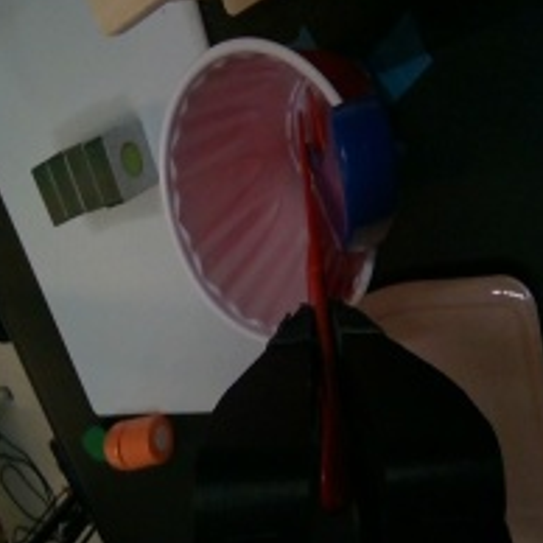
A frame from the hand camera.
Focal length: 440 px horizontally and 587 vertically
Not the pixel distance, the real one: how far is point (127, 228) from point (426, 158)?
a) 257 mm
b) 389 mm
a) 257 mm
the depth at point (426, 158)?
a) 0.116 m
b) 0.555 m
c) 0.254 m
c) 0.254 m
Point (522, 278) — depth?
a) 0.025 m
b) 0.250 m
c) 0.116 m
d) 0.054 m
b) 0.250 m
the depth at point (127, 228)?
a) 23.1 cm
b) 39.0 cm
b) 39.0 cm
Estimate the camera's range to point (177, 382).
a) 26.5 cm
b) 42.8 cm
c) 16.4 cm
b) 42.8 cm
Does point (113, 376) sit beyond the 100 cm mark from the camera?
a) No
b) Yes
a) No
